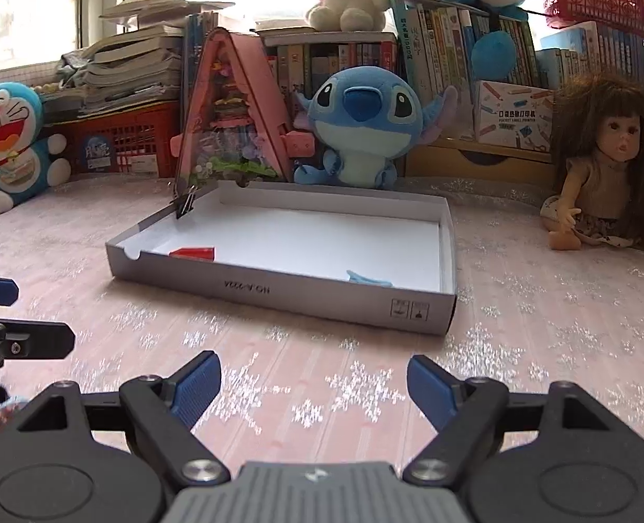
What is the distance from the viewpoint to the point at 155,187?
0.588 meters

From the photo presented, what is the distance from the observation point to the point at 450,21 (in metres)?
0.515

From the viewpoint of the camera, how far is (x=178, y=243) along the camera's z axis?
399 millimetres

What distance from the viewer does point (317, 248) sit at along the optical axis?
396 mm

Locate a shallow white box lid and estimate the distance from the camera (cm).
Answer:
[281, 291], 28.5 cm

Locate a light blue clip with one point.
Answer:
(356, 278)

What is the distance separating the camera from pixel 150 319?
28.1 centimetres

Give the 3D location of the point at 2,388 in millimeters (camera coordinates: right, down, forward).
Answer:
(-210, 84, 182)

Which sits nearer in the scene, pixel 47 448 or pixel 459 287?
pixel 47 448

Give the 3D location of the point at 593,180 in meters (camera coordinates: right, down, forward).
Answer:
(0.354, -0.106, 0.411)

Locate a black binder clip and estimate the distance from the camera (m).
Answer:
(184, 203), 0.433 m

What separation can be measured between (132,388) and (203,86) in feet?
1.587

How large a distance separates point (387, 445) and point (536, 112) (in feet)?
1.715

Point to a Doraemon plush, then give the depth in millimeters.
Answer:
(10, 140), 519 millimeters

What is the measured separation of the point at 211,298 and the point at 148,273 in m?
0.065

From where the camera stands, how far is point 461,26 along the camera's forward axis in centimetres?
51.4

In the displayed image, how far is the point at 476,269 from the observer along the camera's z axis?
1.176 ft

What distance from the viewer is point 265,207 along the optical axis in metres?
0.505

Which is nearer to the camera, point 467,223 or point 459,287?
point 459,287

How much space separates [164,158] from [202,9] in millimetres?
289
